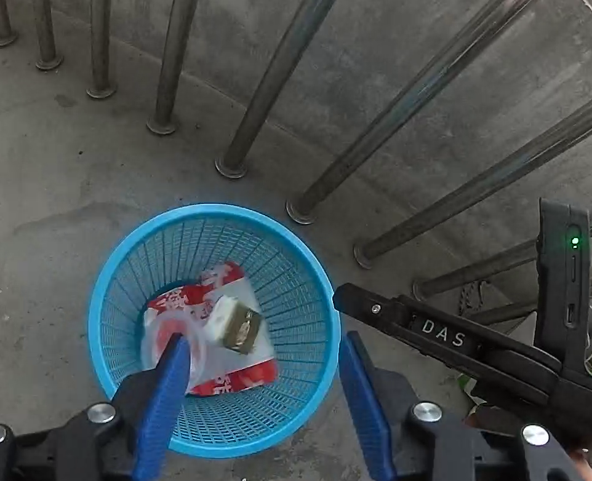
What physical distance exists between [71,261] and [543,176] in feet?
2.502

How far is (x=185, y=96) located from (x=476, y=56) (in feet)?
1.734

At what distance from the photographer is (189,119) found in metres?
0.645

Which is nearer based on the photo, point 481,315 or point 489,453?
point 489,453

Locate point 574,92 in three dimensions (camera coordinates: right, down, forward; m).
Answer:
(0.389, -0.204, 0.387)

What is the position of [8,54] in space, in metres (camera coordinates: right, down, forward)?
(-0.582, -0.394, 0.540)

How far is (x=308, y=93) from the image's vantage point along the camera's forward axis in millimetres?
610

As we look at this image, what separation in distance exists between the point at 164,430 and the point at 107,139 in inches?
24.09

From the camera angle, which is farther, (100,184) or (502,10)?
(100,184)

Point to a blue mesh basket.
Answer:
(117, 289)

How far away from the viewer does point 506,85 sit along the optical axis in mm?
439

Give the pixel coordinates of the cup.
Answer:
(164,328)

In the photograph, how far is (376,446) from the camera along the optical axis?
0.251ft

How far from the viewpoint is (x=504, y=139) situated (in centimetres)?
51.6

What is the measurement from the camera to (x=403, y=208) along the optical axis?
0.757 metres

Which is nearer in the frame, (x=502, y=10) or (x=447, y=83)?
(x=502, y=10)

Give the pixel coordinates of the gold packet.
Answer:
(243, 329)

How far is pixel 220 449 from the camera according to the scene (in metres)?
0.307

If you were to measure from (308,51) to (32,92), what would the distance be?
1.673 feet

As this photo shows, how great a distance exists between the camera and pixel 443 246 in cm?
78.4
